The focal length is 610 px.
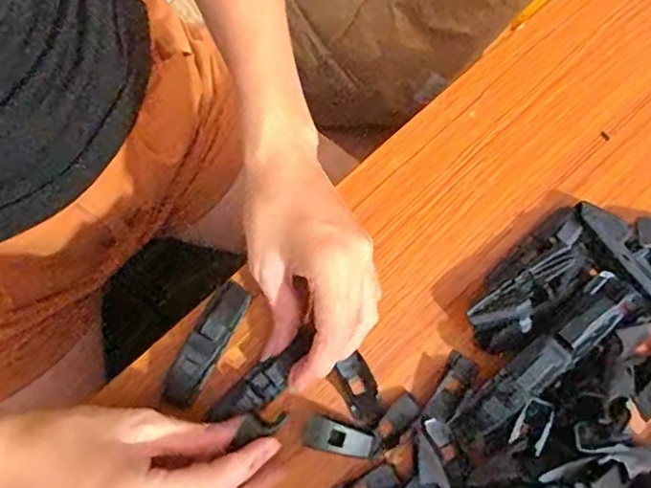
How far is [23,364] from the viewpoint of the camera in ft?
1.636

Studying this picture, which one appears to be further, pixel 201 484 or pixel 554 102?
pixel 554 102

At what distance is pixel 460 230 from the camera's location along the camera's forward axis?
0.374 m

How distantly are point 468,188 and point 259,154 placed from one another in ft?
0.447

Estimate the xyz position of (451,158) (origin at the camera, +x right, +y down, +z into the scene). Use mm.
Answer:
(79, -54, 381)

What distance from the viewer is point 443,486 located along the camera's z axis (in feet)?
1.088

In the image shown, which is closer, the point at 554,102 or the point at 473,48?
the point at 554,102

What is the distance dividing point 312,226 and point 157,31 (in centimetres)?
27.8

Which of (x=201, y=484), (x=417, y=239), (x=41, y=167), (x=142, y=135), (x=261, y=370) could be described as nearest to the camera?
(x=201, y=484)

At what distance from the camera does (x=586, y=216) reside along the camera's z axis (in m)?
0.361

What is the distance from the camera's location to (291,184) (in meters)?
0.316

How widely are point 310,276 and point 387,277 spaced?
76 millimetres

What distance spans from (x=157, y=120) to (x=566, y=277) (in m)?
0.314

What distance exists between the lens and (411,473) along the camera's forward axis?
1.114 ft

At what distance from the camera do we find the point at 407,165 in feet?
1.243

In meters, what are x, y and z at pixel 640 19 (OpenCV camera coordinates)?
(0.208, -0.148, 0.401)

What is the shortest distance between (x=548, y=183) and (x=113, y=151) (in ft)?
1.003

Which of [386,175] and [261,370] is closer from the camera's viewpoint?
[261,370]

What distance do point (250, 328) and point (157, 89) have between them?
0.221 meters

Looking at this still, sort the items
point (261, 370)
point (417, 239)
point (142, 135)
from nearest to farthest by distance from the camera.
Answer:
point (261, 370), point (417, 239), point (142, 135)

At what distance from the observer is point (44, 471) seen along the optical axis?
274 millimetres

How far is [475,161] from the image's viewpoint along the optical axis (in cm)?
38.0

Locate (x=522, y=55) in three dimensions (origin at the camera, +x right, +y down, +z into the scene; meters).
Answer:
(0.128, -0.123, 0.397)
